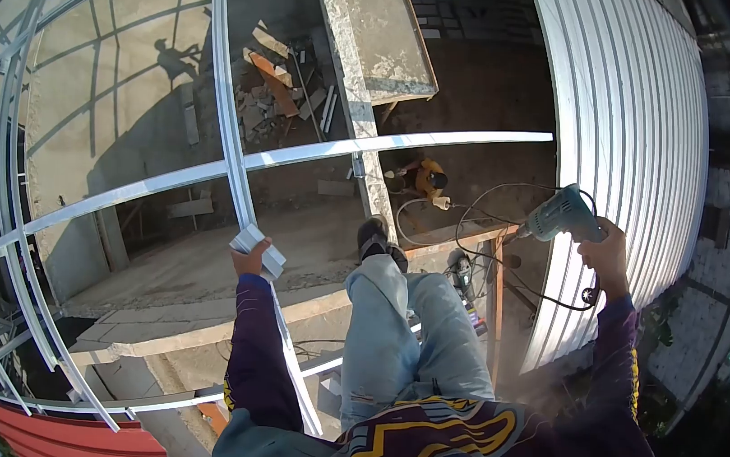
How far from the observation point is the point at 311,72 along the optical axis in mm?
3858

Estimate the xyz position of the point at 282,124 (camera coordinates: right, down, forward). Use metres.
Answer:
(-1.280, -1.632, 4.006)

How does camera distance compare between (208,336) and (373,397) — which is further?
(208,336)

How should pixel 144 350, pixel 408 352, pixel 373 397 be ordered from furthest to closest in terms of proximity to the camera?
pixel 144 350 → pixel 408 352 → pixel 373 397

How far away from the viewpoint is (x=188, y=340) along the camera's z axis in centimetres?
91.1

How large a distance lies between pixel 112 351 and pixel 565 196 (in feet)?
5.61

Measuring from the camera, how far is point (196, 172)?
2.128 ft

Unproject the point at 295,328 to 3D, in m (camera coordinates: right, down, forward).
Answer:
(-0.397, 0.584, 1.510)

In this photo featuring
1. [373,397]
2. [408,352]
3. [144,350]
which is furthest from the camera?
[144,350]

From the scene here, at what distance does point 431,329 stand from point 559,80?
198.4cm

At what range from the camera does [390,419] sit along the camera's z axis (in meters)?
0.27

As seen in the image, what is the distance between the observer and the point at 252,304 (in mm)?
504

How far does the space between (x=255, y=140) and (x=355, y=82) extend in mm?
3699

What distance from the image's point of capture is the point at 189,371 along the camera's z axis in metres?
1.55

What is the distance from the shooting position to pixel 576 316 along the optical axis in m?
2.26

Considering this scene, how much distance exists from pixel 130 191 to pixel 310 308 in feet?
2.61

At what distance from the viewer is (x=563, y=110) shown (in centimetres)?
152.3

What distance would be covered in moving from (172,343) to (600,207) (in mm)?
3285

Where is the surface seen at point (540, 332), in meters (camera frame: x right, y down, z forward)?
(1.858, 1.092, 2.338)

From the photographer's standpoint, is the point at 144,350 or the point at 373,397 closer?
the point at 373,397

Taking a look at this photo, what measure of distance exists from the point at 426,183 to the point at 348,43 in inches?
87.50

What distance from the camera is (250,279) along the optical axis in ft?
1.86
